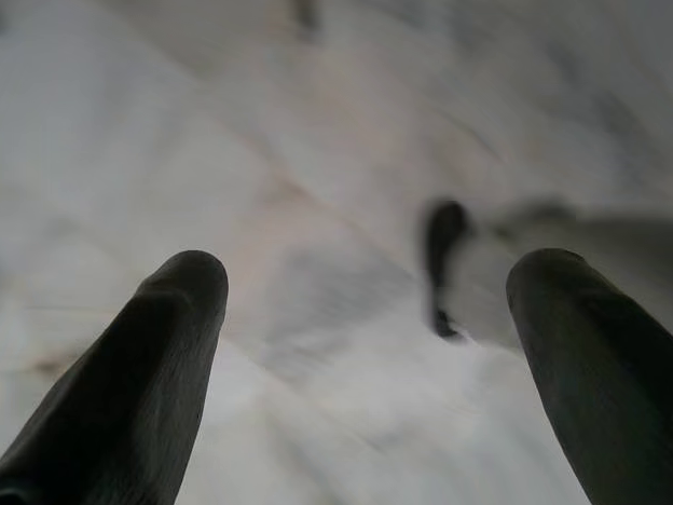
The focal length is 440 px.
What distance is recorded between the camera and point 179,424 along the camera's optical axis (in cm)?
7.3

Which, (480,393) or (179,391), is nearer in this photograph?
(179,391)

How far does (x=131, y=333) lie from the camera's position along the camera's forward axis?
6.7 cm

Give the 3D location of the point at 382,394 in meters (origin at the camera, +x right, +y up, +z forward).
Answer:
(0.060, -0.188, 0.581)

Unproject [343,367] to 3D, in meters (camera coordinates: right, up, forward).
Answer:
(0.009, -0.151, 0.580)

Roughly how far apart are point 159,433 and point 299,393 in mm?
543

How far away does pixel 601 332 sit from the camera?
0.228 feet

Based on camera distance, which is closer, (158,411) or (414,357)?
(158,411)

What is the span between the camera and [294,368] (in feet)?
1.91

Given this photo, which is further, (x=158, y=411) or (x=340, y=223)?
(x=340, y=223)

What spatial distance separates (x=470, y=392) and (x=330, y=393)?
0.18 m

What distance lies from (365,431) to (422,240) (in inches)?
10.42

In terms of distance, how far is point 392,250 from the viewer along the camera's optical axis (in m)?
0.57

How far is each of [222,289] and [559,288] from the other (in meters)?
0.07

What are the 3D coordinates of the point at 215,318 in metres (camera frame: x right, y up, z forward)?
(-0.025, -0.014, 0.092)

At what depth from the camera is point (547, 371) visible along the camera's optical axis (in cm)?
8.6

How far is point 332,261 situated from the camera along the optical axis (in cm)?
57.1

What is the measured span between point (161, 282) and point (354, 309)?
500 mm

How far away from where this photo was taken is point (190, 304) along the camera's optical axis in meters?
0.08

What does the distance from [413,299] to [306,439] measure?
9.29 inches

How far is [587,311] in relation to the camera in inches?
2.93
